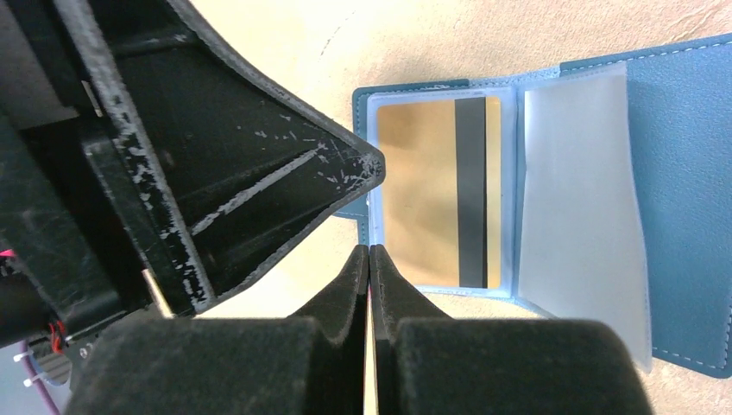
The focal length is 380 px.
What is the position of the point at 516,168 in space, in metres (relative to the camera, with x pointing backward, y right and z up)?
(-0.160, 0.061, 0.020)

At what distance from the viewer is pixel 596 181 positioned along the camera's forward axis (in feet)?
0.408

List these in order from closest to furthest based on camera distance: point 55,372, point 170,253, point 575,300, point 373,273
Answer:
point 170,253 → point 373,273 → point 575,300 → point 55,372

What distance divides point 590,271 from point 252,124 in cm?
12.2

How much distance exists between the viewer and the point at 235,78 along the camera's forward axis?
0.304 ft

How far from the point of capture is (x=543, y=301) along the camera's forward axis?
0.153 metres

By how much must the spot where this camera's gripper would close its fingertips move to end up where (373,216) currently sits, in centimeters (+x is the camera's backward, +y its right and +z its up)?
(-3.6, 0.2, 1.4)

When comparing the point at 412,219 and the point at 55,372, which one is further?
the point at 55,372

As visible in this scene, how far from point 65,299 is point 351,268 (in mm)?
68

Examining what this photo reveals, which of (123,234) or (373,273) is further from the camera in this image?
(373,273)

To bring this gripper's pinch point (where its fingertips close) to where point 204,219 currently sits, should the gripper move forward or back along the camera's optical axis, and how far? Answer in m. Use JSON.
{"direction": "back", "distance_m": 0.050}

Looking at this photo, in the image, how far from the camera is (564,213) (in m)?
0.139

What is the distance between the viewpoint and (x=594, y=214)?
0.416ft

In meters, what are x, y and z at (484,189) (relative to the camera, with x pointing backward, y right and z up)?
(-0.165, 0.049, 0.011)

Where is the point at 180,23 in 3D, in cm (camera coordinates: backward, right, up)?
(-7.8, -4.1, 4.0)

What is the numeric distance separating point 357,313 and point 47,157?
0.224 feet

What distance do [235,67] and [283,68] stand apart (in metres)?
0.133

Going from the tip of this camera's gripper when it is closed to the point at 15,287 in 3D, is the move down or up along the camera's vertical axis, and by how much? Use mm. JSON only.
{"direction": "down", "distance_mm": 49}

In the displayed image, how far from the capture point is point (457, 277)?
0.175 metres

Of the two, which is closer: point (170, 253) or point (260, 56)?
point (170, 253)

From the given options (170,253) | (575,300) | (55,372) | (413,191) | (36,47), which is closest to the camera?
(36,47)

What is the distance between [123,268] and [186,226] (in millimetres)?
18

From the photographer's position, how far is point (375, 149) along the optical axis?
0.448 ft

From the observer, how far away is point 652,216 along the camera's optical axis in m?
0.121

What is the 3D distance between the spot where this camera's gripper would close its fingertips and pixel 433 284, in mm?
47

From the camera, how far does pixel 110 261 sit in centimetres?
8.1

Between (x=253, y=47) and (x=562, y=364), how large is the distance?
0.233 metres
